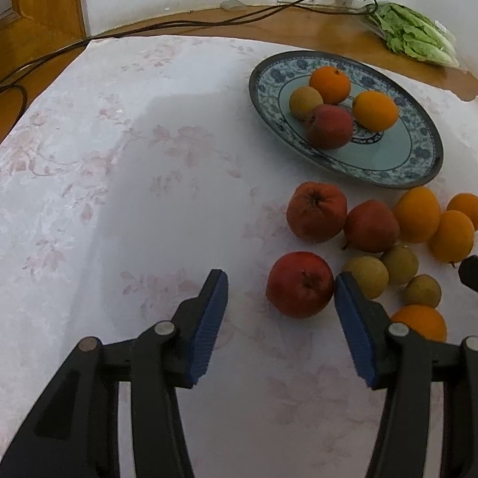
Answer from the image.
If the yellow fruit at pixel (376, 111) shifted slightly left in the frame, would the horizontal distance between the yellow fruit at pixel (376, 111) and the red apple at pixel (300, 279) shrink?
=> yes
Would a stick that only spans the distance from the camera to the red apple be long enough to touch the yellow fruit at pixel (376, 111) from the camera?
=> no
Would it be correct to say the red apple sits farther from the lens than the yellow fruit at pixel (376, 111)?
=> no
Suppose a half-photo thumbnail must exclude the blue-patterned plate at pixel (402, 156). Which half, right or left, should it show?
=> left
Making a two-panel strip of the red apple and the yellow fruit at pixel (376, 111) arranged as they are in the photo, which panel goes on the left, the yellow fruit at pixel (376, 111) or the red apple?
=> the red apple
